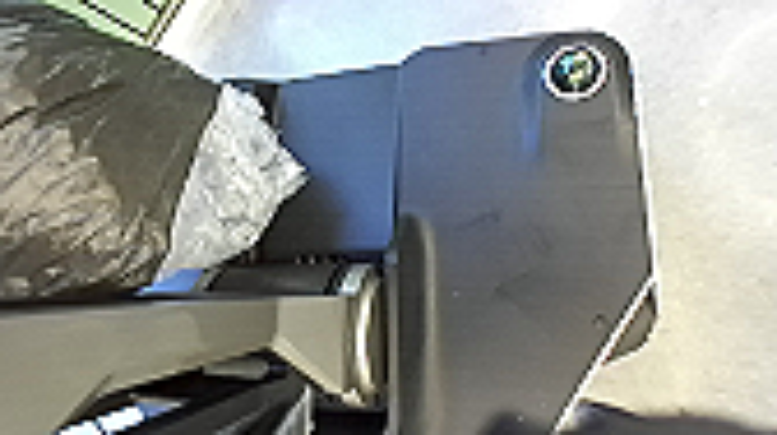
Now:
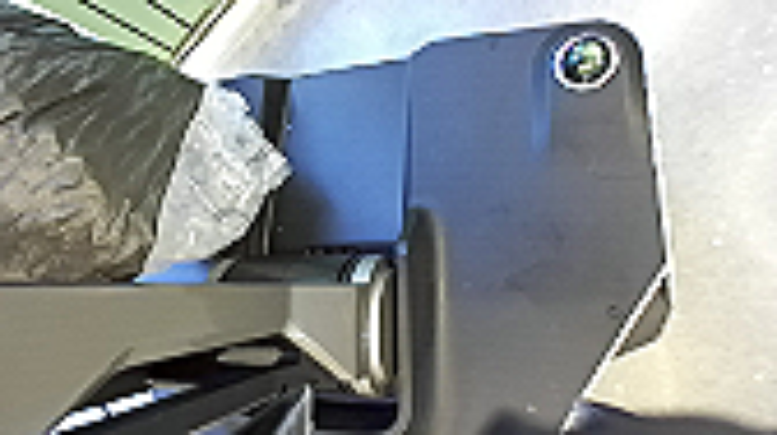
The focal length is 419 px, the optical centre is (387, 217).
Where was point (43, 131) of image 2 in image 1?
[57, 129]
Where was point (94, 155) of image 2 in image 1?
[110, 156]
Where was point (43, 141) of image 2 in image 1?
[57, 139]
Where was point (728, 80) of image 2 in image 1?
[722, 93]
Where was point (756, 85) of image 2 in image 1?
[749, 98]
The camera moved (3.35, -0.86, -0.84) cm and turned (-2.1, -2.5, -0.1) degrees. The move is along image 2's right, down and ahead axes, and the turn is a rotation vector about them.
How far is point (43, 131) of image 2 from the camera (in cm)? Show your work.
Match in image 1: (57, 129)
Lens distortion: small
Without the rotation = (57, 129) rotated by (2.1, 2.5, 0.1) degrees = (83, 115)
Disparity in x = 83 - 43 = 40 px
Pixels from centre = 83 - 387 = -304 px
Depth = (focal length · move right - pixels from centre · move ahead) / disparity = (419 · 3.35 - (-304) · (-0.84)) / 40 = (1403.65 - 255.36) / 40 = 1148.29 / 40 = 28.7 cm
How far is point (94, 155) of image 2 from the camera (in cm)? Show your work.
Match in image 1: (110, 156)
Lens distortion: small
Without the rotation = (110, 156) rotated by (2.1, 2.5, 0.1) degrees = (134, 142)
Disparity in x = 134 - 94 = 40 px
Pixels from centre = 134 - 387 = -253 px
Depth = (focal length · move right - pixels from centre · move ahead) / disparity = (419 · 3.35 - (-253) · (-0.84)) / 40 = (1403.65 - 212.52) / 40 = 1191.13 / 40 = 29.8 cm
